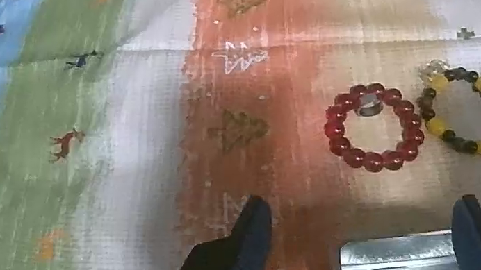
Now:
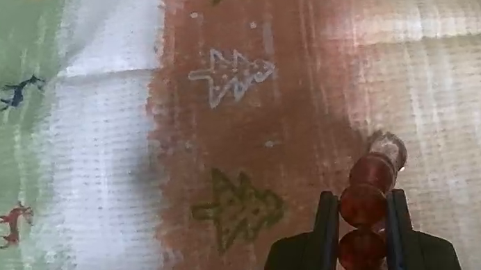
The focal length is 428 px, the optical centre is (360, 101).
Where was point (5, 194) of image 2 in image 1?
[62, 124]
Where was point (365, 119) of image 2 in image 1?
[322, 88]
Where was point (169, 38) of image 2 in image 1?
[198, 33]
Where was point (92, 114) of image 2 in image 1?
[141, 74]
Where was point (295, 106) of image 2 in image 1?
[278, 76]
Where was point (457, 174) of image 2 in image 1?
[380, 120]
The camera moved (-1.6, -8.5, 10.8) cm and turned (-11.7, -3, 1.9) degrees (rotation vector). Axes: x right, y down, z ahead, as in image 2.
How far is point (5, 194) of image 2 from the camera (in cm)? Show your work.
In image 1: (62, 124)
Lens distortion: too large to triangulate
Depth by eye ~ 17.5 cm
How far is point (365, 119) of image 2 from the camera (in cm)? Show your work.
In image 1: (322, 88)
Lens distortion: small
Without the rotation = (322, 88) rotated by (11.7, 3, -1.9) degrees = (342, 0)
Parallax in y = 0 - 119 = -119 px
Pixels from centre = 0 - 101 = -101 px
Depth = (focal length * move down - pixels from centre * move ahead) / parallax = (428 * (-8.5) - (-101) * 10.8) / (-119) = (-3638 - (-1090.8)) / (-119) = -2547.2 / (-119) = 21.4 cm
